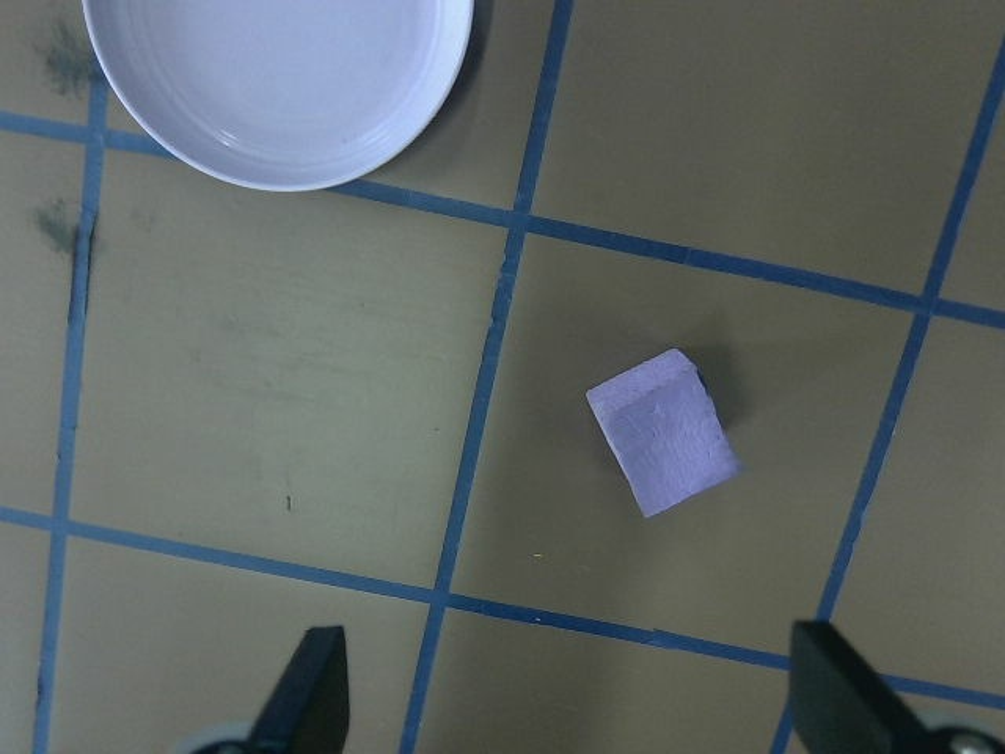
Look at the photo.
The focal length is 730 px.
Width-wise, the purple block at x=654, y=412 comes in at 5.5 centimeters.
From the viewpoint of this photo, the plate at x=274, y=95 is 39.4 centimeters away.
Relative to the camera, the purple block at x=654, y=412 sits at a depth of 37.2 centimeters.
